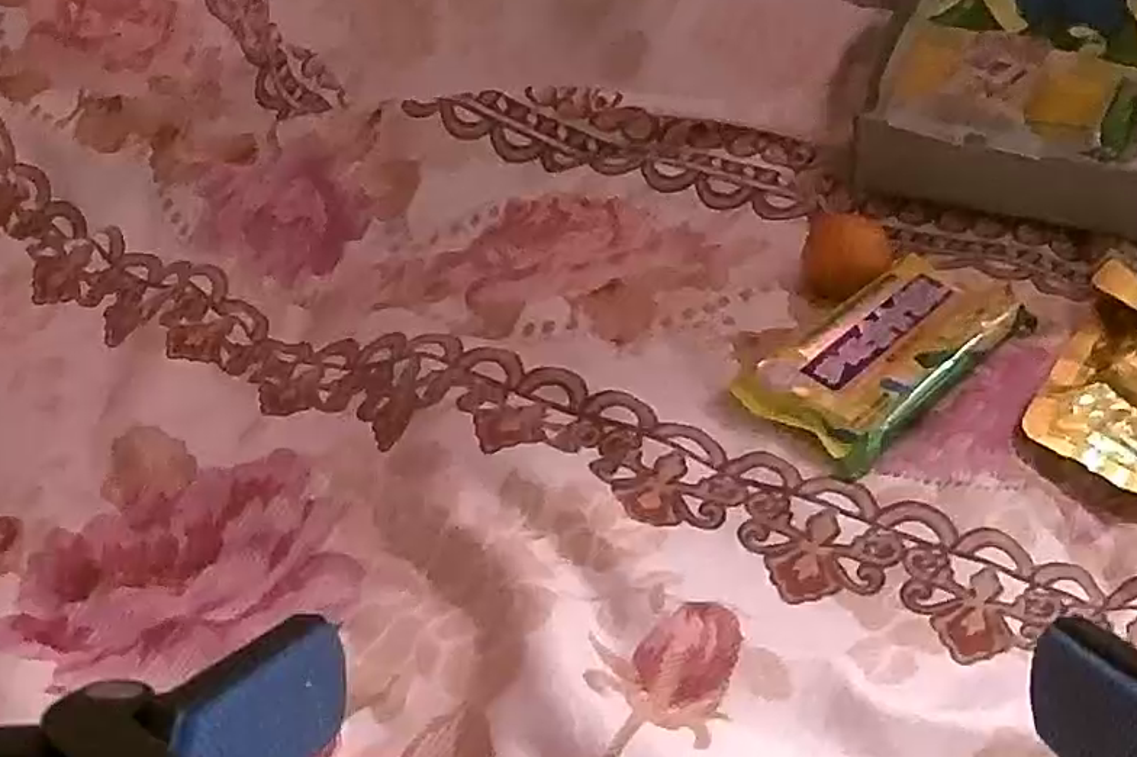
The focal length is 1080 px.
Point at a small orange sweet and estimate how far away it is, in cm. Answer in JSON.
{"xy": [850, 253], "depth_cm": 40.4}
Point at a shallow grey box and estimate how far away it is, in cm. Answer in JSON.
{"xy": [898, 160], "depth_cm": 44.1}
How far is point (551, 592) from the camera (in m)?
0.280
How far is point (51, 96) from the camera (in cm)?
42.3
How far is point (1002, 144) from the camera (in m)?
0.418
